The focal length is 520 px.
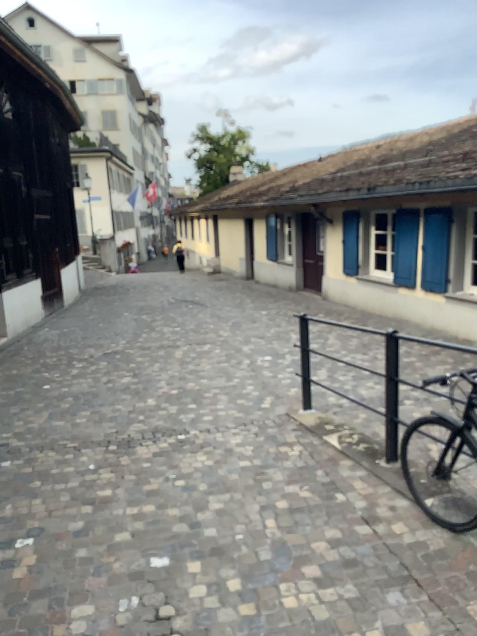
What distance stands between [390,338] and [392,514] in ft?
3.65

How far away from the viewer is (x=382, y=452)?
3.91m

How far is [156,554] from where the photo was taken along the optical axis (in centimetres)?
279

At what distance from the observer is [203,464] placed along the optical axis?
3.94 meters

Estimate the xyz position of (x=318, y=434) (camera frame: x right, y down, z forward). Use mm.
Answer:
(690, 1060, 4465)

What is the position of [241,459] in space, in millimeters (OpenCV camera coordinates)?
(27, 1146, 4020)

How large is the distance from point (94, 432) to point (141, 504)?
152 centimetres

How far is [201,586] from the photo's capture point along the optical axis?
2.51 m

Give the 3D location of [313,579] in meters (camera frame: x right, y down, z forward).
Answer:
(0.37, 1.30, 2.53)

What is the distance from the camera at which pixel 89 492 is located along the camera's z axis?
11.6 ft

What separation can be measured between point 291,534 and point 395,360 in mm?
1354

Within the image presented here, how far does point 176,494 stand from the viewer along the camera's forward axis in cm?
347

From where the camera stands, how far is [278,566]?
2.64 m

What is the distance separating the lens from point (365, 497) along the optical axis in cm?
333

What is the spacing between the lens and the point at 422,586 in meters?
2.43
